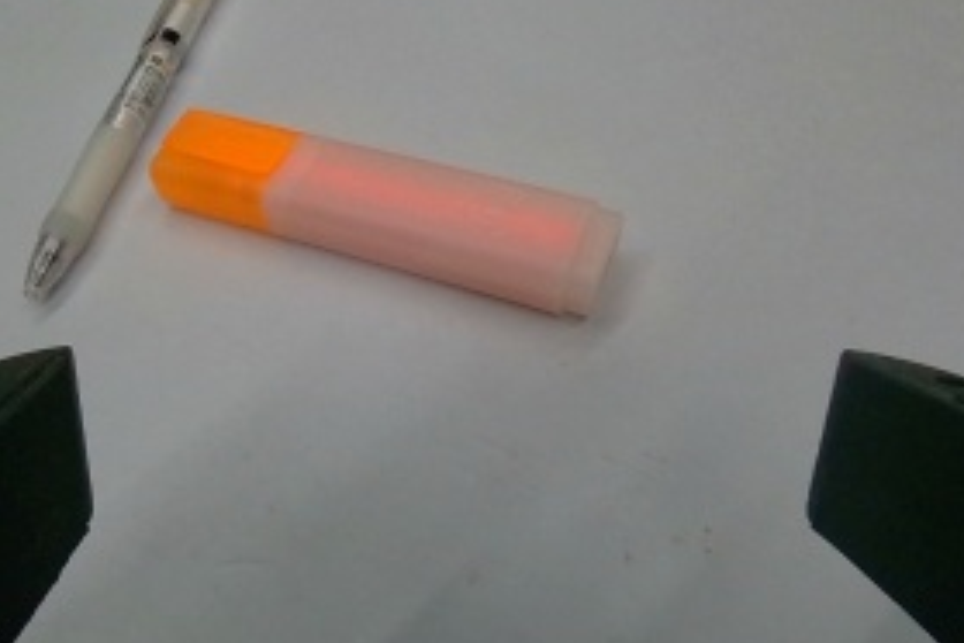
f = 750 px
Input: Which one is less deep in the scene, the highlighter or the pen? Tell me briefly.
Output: Comparing the highlighter with the pen, the nearer to the camera is the highlighter.
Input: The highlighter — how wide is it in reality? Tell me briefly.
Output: The physical width of the highlighter comes out to 0.025 m.
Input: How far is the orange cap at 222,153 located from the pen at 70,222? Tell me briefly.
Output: The orange cap at 222,153 and the pen at 70,222 are 0.047 m apart.
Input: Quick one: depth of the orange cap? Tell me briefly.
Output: The range from the camera to the orange cap is 0.184 m.
